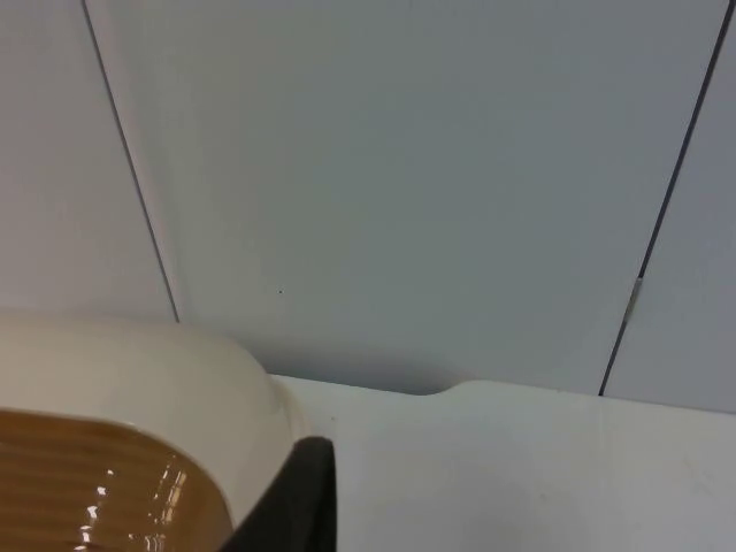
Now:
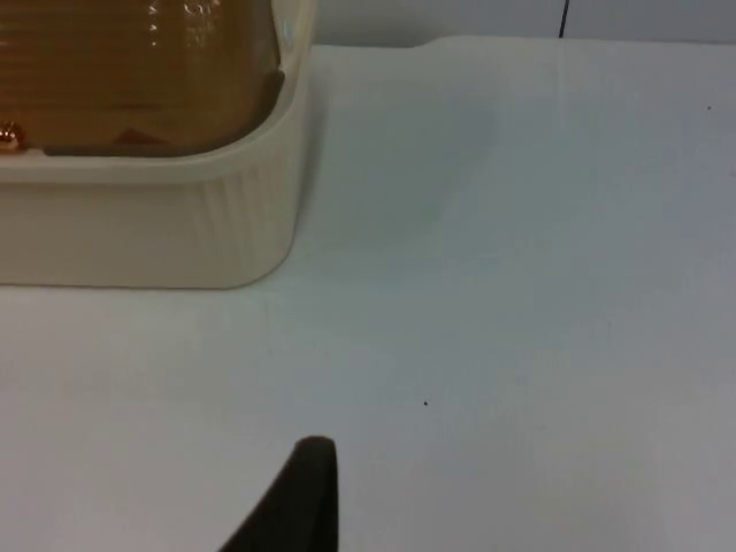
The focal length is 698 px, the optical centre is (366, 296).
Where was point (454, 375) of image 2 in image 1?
out of view
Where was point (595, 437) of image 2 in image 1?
out of view
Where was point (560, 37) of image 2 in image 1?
[602, 395]
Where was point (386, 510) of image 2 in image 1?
out of view
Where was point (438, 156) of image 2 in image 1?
out of view
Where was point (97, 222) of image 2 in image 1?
out of view
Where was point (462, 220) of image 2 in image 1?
out of view
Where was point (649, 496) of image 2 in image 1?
out of view
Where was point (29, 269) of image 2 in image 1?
out of view
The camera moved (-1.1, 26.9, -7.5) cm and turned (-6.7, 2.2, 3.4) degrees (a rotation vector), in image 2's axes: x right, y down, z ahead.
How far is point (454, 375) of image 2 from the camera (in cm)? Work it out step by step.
In image 1: out of view, so can't triangulate
Depth by eye: about 45.9 cm
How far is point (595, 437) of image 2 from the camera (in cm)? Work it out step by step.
In image 1: out of view, so can't triangulate
Depth by eye: about 42.7 cm
